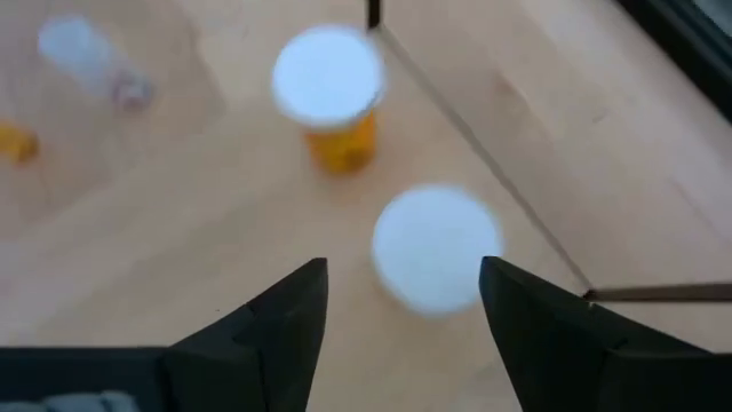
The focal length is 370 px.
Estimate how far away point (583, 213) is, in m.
0.245
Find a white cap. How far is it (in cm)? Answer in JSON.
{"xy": [328, 66], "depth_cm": 15.1}
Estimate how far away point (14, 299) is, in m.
0.194
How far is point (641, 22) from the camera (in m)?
0.280
